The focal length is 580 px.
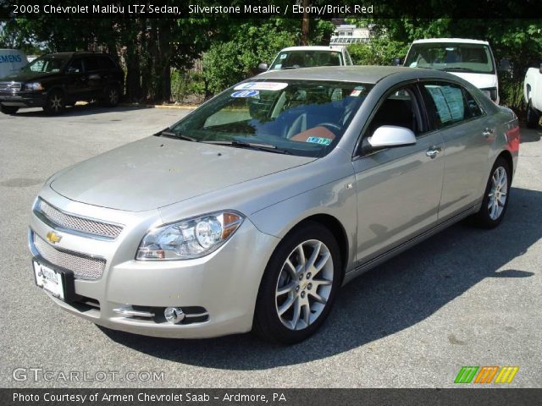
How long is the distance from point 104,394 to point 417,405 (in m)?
1.66

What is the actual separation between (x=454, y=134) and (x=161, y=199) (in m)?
2.78

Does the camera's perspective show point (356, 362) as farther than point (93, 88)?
No

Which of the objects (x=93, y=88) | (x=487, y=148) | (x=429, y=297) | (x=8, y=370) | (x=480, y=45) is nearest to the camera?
(x=8, y=370)

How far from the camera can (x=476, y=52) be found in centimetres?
1171

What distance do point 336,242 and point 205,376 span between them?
1.20 m

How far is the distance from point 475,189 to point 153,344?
3277mm

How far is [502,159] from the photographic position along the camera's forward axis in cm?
578

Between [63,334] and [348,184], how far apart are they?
207 centimetres

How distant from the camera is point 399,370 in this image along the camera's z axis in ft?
10.9

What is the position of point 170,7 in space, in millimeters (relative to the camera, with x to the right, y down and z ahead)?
(-3240, -6331, 18656)

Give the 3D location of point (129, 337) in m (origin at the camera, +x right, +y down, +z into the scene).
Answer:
(-0.90, 0.85, 3.67)

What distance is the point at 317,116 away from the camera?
417 cm

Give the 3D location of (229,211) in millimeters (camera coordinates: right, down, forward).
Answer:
(-229, 44, 3154)

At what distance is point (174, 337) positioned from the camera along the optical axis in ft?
10.5

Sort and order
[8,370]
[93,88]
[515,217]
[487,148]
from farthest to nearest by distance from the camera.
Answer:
[93,88], [515,217], [487,148], [8,370]

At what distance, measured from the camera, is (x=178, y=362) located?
3389 millimetres

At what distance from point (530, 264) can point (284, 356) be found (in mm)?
2665

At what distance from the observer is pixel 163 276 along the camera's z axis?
302 centimetres

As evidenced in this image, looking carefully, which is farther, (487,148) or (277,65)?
(277,65)

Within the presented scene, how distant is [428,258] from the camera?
5.11m

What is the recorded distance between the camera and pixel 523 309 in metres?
4.11
